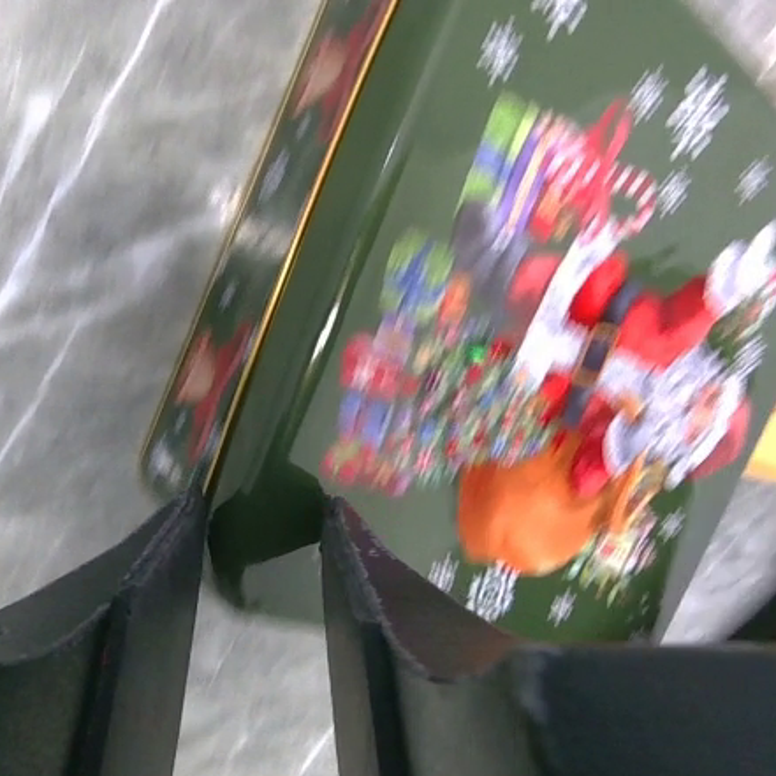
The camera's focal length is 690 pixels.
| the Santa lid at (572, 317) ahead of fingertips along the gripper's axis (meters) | 0.047 |
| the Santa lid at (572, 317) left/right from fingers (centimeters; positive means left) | -7.5 |
